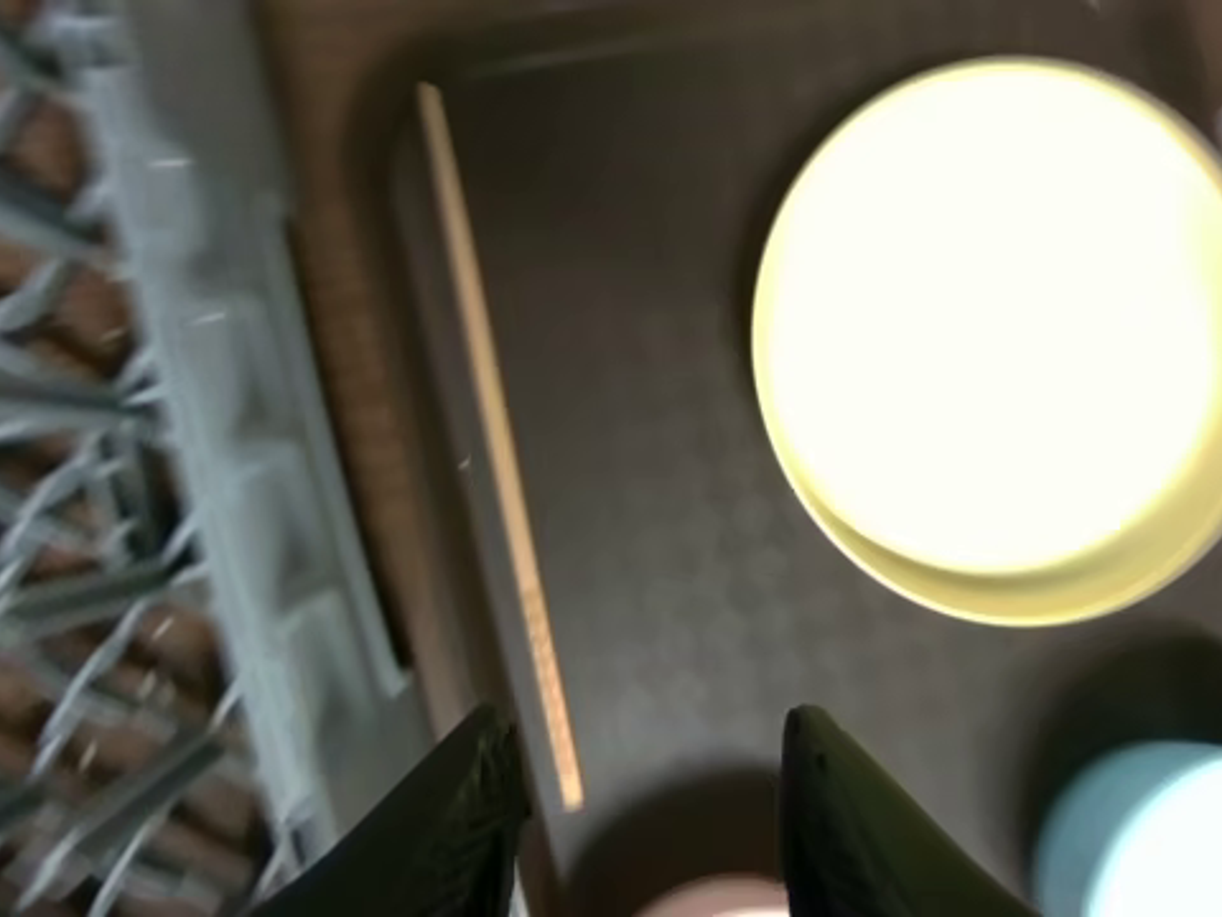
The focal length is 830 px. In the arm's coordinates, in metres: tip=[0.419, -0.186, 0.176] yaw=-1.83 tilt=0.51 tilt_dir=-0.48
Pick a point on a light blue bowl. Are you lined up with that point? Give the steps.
Light blue bowl: pixel (1195, 829)
Where the gripper would land: (565, 586)
Offset right in the image: about 0.225 m
Offset up in the image: about -0.087 m
Image right, in the arm's axes = (cos(yaw), sin(yaw)) = (cos(-1.83), sin(-1.83)) = (-0.256, -0.967)
Image up, in the arm's axes = (-sin(yaw), cos(yaw)) = (0.967, -0.256)
Move = offset right * image right + offset up * image up = 0.225 * (-0.256, -0.967) + (-0.087) * (0.967, -0.256) = (-0.142, -0.195) m
Target = tip + move = (0.419, -0.186) + (-0.142, -0.195) = (0.277, -0.381) m
Length of the move = sqrt((-0.142)^2 + (-0.195)^2) = 0.241 m
Lined up (within 0.02 m)? 0.241 >= 0.02, so no
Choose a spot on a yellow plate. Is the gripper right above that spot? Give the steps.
Yellow plate: pixel (1019, 322)
Where the gripper would land: (565, 586)
Offset right in the image: about 0.157 m
Offset up in the image: about 0.091 m
Image right, in the arm's axes = (cos(yaw), sin(yaw)) = (cos(-1.83), sin(-1.83)) = (-0.256, -0.967)
Image up, in the arm's axes = (-sin(yaw), cos(yaw)) = (0.967, -0.256)
Move = offset right * image right + offset up * image up = 0.157 * (-0.256, -0.967) + 0.091 * (0.967, -0.256) = (0.048, -0.175) m
Target = tip + move = (0.419, -0.186) + (0.048, -0.175) = (0.467, -0.361) m
Length of the move = sqrt(0.048^2 + (-0.175)^2) = 0.181 m
Lined up (within 0.02 m)? 0.181 >= 0.02, so no
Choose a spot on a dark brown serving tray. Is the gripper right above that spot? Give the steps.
Dark brown serving tray: pixel (640, 115)
Where the gripper would land: (565, 586)
Offset right in the image: about 0.023 m
Offset up in the image: about 0.157 m
Image right, in the arm's axes = (cos(yaw), sin(yaw)) = (cos(-1.83), sin(-1.83)) = (-0.256, -0.967)
Image up, in the arm's axes = (-sin(yaw), cos(yaw)) = (0.967, -0.256)
Move = offset right * image right + offset up * image up = 0.023 * (-0.256, -0.967) + 0.157 * (0.967, -0.256) = (0.146, -0.062) m
Target = tip + move = (0.419, -0.186) + (0.146, -0.062) = (0.565, -0.248) m
Length of the move = sqrt(0.146^2 + (-0.062)^2) = 0.159 m
Lined up (within 0.02 m)? 0.159 >= 0.02, so no
